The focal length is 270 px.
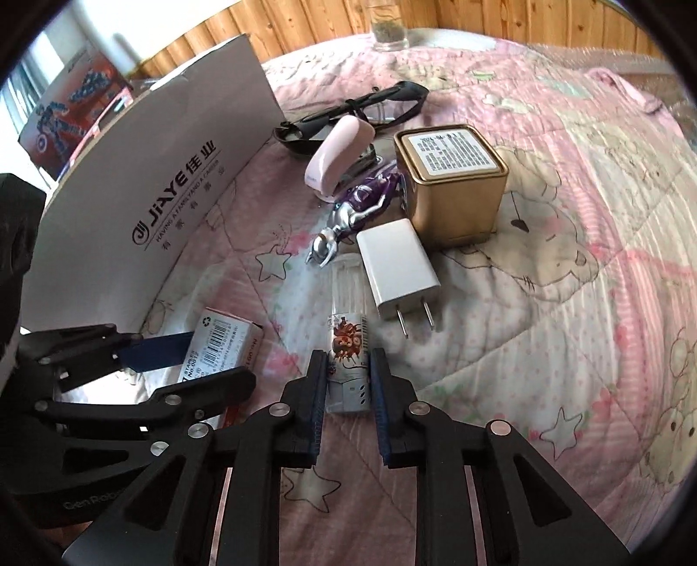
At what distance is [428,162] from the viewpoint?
0.102 metres

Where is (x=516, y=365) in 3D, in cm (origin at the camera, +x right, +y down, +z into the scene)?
(7.5, 3.4, 9.8)

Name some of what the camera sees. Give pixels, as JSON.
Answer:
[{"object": "clear tube", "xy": [348, 348]}]

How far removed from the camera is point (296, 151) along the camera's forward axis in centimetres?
18.6

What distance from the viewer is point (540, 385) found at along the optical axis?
0.090 metres

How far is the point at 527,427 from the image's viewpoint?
0.084m

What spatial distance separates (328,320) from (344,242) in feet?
0.151

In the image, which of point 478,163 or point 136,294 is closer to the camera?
point 478,163

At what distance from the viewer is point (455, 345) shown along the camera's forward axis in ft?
0.360

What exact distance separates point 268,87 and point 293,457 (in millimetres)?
287

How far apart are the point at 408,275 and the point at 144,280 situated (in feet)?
0.599

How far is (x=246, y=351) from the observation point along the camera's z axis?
0.124 meters

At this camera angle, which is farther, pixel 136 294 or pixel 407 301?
pixel 136 294

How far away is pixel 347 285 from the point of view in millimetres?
135

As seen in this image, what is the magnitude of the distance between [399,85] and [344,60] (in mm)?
237

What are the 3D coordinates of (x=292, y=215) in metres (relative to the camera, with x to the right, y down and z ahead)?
(-0.036, -0.048, 0.169)

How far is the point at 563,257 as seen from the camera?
0.367 ft
